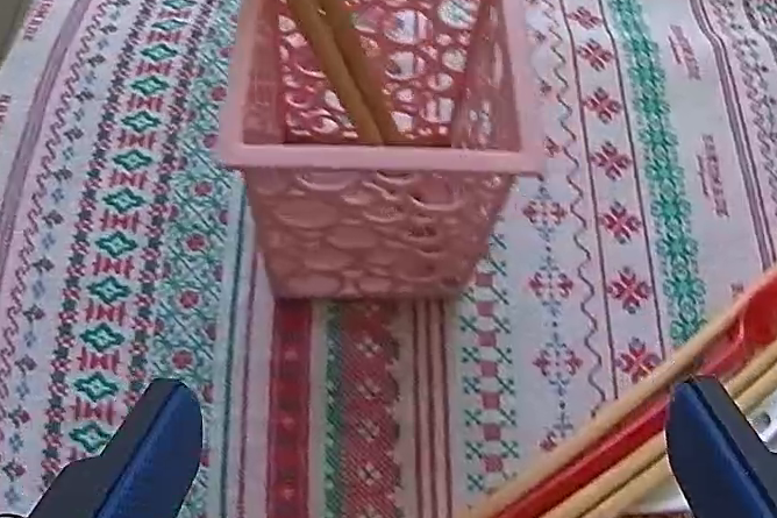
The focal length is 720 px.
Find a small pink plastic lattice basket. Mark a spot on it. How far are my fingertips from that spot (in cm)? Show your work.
Where the fingertips would meet: at (435, 380), depth ≈ 13.1 cm
Small pink plastic lattice basket: at (351, 220), depth ≈ 19.7 cm
Ahead = object depth − fingertip depth = 19.7 − 13.1 = 6.6 cm
Right of the fingertips ≈ -2.3 cm
Down from the fingertips ≈ -2.7 cm
Straight-line distance = √(ahead² + right² + down²) = √(6.6² + (-2.3)² + (-2.7)²) = 7.5 cm
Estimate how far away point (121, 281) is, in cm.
24.4
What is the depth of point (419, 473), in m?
0.227
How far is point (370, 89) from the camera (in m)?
0.215
